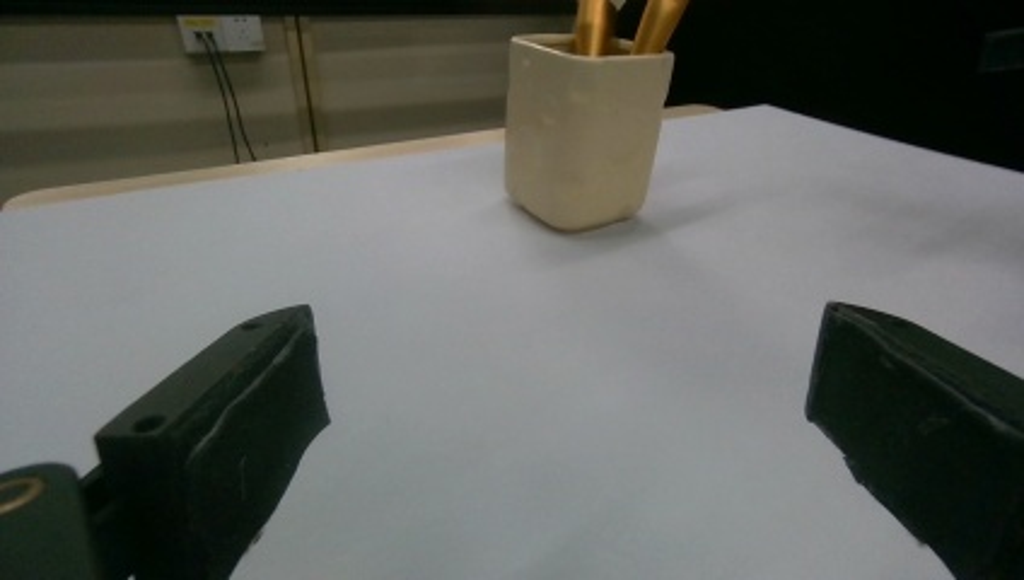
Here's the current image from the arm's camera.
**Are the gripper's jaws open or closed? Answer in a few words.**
Open, with nothing between them

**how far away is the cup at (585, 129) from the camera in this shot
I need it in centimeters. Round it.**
The cup at (585, 129) appears at a camera distance of 30 centimetres.

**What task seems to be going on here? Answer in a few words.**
Perhaps reaching for the container or its contents

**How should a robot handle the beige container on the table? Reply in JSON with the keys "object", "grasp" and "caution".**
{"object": "beige container holding gold-coloured items", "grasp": "close the jaws gently on opposite sides of its body", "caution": "keep it upright so the items inside don't fall out"}

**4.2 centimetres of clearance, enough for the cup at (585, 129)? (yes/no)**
no

